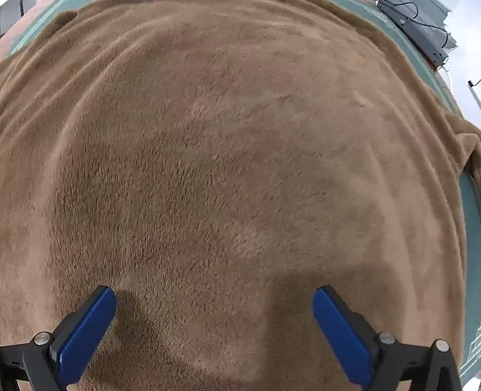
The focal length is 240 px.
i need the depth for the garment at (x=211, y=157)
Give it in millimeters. around 135 millimeters
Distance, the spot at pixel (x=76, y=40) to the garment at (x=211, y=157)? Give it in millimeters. around 200 millimeters
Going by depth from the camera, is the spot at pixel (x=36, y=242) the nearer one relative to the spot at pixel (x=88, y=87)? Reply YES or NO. YES
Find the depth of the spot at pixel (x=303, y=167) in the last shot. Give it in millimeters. around 145 millimeters
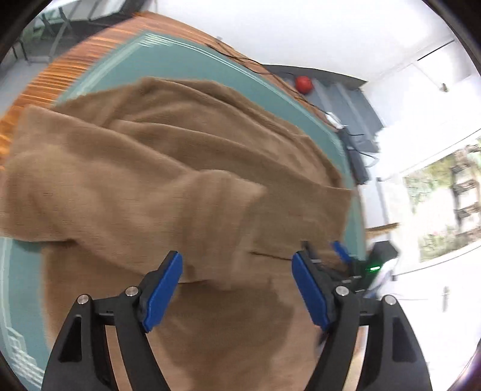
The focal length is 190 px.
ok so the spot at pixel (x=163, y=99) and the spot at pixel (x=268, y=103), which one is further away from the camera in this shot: the spot at pixel (x=268, y=103)
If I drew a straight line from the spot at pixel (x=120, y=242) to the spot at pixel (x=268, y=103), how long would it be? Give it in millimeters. around 386 millimeters
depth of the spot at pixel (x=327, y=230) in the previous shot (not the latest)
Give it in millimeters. around 133 millimeters
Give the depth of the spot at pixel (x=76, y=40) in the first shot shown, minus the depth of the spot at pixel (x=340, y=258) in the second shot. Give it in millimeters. -127 millimeters
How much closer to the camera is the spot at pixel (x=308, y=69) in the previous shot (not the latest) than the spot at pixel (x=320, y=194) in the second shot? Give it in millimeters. 117 millimeters
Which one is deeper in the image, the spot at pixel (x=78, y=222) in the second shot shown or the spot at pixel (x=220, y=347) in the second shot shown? the spot at pixel (x=220, y=347) in the second shot shown
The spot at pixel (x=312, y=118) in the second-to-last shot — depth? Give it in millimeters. around 161 millimeters
